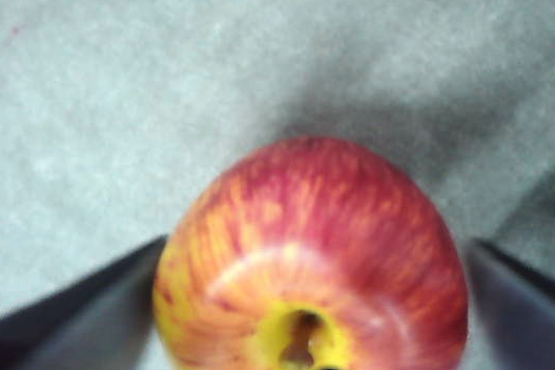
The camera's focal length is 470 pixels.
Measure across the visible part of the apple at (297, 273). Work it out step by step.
Actual span ≈ 6.5 cm
Edges: (157, 273), (464, 273)
Span in pixels = 464 - 157 = 307 px
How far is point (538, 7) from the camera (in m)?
0.137
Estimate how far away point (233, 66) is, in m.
0.149
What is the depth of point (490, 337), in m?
0.117
